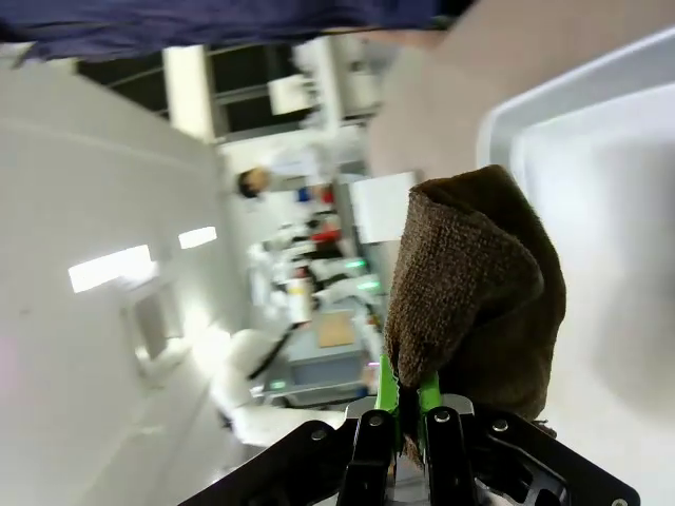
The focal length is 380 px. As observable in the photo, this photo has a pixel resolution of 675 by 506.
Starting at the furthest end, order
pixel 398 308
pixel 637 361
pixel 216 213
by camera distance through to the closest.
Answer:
pixel 216 213, pixel 637 361, pixel 398 308

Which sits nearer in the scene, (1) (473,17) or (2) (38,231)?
(1) (473,17)

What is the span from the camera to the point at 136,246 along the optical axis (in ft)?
9.598

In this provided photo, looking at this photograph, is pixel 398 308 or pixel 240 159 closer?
pixel 398 308

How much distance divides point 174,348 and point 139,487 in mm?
1384

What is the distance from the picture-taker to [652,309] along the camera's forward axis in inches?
6.10

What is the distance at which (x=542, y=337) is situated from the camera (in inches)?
4.84

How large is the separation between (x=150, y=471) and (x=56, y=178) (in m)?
2.112

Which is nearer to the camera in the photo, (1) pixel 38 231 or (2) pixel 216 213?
(1) pixel 38 231

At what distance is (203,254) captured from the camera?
4.504 m

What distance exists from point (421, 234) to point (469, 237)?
16 mm

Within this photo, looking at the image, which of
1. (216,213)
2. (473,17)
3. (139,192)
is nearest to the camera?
(473,17)

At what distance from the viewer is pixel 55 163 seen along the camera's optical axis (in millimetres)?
1916

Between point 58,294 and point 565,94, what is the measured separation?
242.1 cm

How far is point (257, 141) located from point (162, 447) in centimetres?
448.2

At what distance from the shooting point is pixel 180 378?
321.0 cm

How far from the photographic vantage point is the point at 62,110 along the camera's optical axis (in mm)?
1978

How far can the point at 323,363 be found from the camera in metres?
5.795

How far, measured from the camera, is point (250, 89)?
552.5 centimetres

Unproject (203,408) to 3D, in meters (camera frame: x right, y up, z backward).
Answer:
(-1.289, -1.445, -3.534)

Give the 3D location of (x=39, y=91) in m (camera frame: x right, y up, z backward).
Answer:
(-1.814, 1.077, -1.712)

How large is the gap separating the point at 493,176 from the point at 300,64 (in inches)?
209.43

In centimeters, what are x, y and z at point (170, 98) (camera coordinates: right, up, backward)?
(-237.6, 244.7, -497.4)
